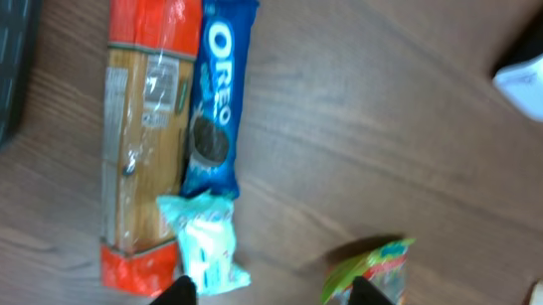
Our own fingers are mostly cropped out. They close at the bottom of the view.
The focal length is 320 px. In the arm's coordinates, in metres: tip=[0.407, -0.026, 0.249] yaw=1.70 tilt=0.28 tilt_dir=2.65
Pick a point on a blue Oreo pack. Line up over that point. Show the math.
Blue Oreo pack: at (237, 16)
Going straight down, the gripper lands at: (228, 160)
Offset right in the picture ≈ 0.010 m
Offset up in the picture ≈ 0.128 m
Picture right, in the arm's axes = (cos(yaw), sin(yaw)) = (cos(1.70), sin(1.70)) = (-0.129, 0.992)
Picture up, in the arm's axes = (-sin(yaw), cos(yaw)) = (-0.992, -0.129)
Move = offset right × picture right + offset up × picture up = 0.010 × (-0.129, 0.992) + 0.128 × (-0.992, -0.129) = (-0.128, -0.007) m
Target = tip + move = (0.407, -0.026) + (-0.128, -0.007) = (0.279, -0.033) m
Distance to move = √((-0.128)² + (-0.007)²) = 0.128 m
Already lined up (within 0.02 m)? 0.128 ≥ 0.02, so no
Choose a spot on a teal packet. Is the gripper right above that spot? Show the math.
Teal packet: at (199, 217)
Going straight down, the gripper lands at: (228, 160)
Offset right in the picture ≈ -0.030 m
Offset up in the picture ≈ -0.051 m
Picture right, in the arm's axes = (cos(yaw), sin(yaw)) = (cos(1.70), sin(1.70)) = (-0.129, 0.992)
Picture up, in the arm's axes = (-sin(yaw), cos(yaw)) = (-0.992, -0.129)
Move = offset right × picture right + offset up × picture up = -0.030 × (-0.129, 0.992) + (-0.051) × (-0.992, -0.129) = (0.054, -0.023) m
Target = tip + move = (0.407, -0.026) + (0.054, -0.023) = (0.461, -0.049) m
Distance to move = √(0.054² + (-0.023)²) = 0.059 m
Lined up (within 0.02 m)? 0.059 ≥ 0.02, so no
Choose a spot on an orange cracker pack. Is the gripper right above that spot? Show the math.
Orange cracker pack: at (154, 26)
Going straight down, the gripper lands at: (228, 160)
Offset right in the picture ≈ -0.059 m
Offset up in the picture ≈ 0.115 m
Picture right, in the arm's axes = (cos(yaw), sin(yaw)) = (cos(1.70), sin(1.70)) = (-0.129, 0.992)
Picture up, in the arm's axes = (-sin(yaw), cos(yaw)) = (-0.992, -0.129)
Move = offset right × picture right + offset up × picture up = -0.059 × (-0.129, 0.992) + 0.115 × (-0.992, -0.129) = (-0.106, -0.073) m
Target = tip + move = (0.407, -0.026) + (-0.106, -0.073) = (0.301, -0.099) m
Distance to move = √((-0.106)² + (-0.073)²) = 0.129 m
Lined up (within 0.02 m)? 0.129 ≥ 0.02, so no
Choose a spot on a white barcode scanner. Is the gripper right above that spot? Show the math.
White barcode scanner: at (539, 77)
Going straight down, the gripper lands at: (228, 160)
Offset right in the picture ≈ 0.302 m
Offset up in the picture ≈ 0.081 m
Picture right, in the arm's axes = (cos(yaw), sin(yaw)) = (cos(1.70), sin(1.70)) = (-0.129, 0.992)
Picture up, in the arm's axes = (-sin(yaw), cos(yaw)) = (-0.992, -0.129)
Move = offset right × picture right + offset up × picture up = 0.302 × (-0.129, 0.992) + 0.081 × (-0.992, -0.129) = (-0.119, 0.289) m
Target = tip + move = (0.407, -0.026) + (-0.119, 0.289) = (0.288, 0.263) m
Distance to move = √((-0.119)² + 0.289²) = 0.313 m
Lined up (within 0.02 m)? 0.313 ≥ 0.02, so no
